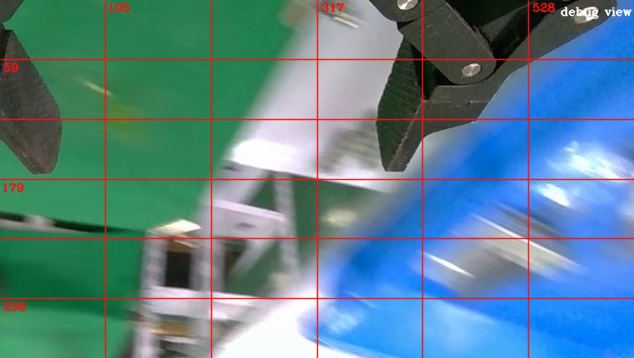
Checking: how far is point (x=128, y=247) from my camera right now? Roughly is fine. 127 cm.
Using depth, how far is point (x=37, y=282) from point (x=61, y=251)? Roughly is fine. 10 cm.
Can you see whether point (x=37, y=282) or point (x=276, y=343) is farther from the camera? Point (x=37, y=282).
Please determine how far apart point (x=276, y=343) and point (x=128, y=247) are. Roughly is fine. 84 cm.
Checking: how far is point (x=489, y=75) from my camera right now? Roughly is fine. 11 cm.
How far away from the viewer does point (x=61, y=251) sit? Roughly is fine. 120 cm.
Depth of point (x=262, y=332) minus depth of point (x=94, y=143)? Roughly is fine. -11 cm.
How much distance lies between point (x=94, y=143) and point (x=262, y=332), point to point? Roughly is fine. 34 cm.
